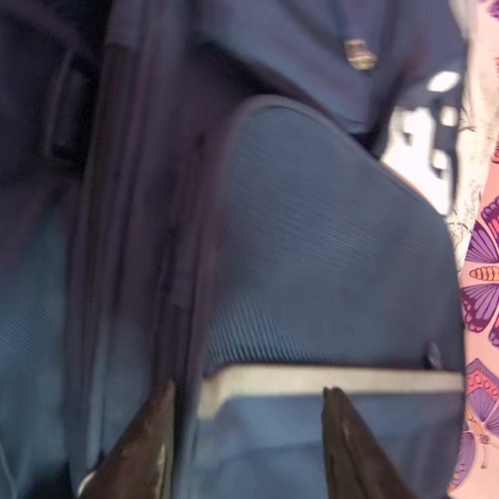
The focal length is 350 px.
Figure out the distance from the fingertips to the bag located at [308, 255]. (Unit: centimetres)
Approximately 6.3 centimeters.
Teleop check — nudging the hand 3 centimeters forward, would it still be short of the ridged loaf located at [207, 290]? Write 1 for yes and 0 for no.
I don't see the ridged loaf anywhere in the frame.
